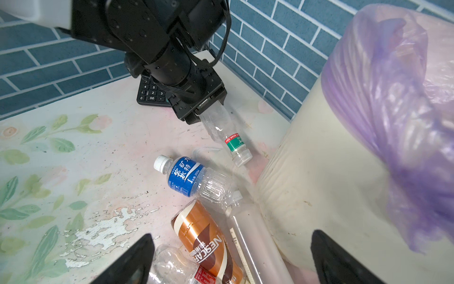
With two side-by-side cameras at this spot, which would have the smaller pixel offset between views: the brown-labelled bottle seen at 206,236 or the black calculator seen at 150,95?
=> The black calculator.
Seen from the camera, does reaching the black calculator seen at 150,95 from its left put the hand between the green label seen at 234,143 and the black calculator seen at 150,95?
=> No.
